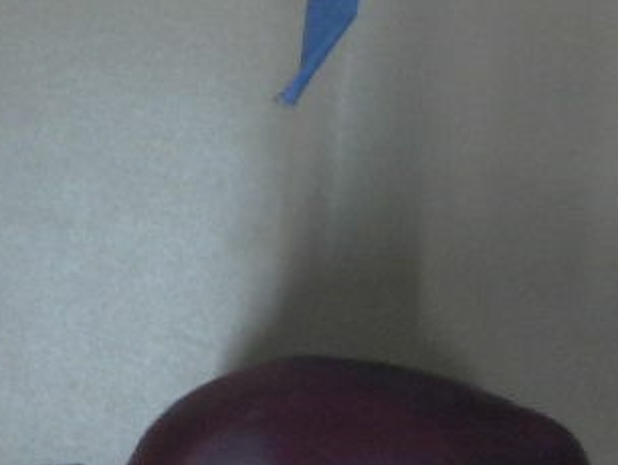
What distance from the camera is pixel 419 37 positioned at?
176 millimetres

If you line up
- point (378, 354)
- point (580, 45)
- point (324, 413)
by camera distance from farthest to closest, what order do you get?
point (378, 354) > point (580, 45) > point (324, 413)

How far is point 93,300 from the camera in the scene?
19.9 centimetres

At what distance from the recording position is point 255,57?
7.16 inches

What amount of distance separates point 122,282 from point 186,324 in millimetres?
16

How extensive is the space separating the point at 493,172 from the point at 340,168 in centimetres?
3.0

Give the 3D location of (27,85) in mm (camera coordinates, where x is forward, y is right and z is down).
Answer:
(190, -58, -30)

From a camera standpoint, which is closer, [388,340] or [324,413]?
[324,413]

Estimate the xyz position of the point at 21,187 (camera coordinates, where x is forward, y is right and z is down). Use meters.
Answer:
(0.196, -0.060, -0.010)

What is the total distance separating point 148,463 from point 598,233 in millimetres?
92

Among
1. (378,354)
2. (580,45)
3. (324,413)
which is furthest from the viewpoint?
(378,354)

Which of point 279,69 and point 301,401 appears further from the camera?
point 279,69

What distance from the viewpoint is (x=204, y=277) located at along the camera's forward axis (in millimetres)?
194

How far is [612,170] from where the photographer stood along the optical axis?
0.177 meters

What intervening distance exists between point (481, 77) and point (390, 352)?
0.058 metres

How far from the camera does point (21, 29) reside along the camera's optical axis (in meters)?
0.188

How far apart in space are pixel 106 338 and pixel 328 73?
7.3 cm

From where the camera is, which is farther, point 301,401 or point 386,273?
point 386,273

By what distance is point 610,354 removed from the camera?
0.186 m

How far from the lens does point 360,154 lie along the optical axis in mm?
183

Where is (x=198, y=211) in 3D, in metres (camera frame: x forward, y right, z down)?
(0.191, -0.022, -0.004)

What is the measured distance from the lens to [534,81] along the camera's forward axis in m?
0.175

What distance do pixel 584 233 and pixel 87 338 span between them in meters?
0.104
